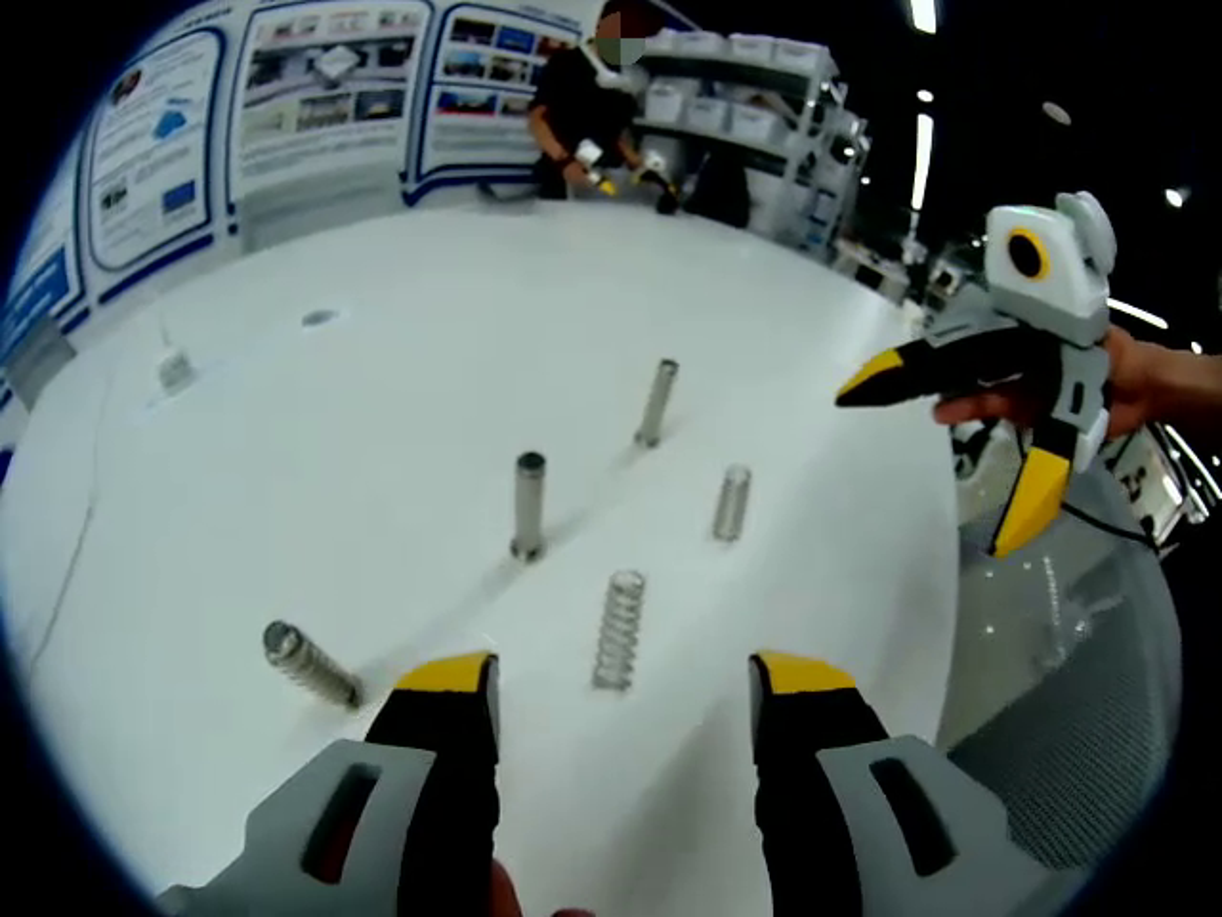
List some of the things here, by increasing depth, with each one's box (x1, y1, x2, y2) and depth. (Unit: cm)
1. metal spring: [263, 621, 361, 709]; 10.1 cm
2. metal spring: [592, 569, 645, 692]; 16.2 cm
3. metal cylinder pin: [510, 451, 546, 562]; 17.5 cm
4. metal cylinder pin: [712, 464, 750, 543]; 21.7 cm
5. metal cylinder pin: [634, 359, 678, 449]; 25.3 cm

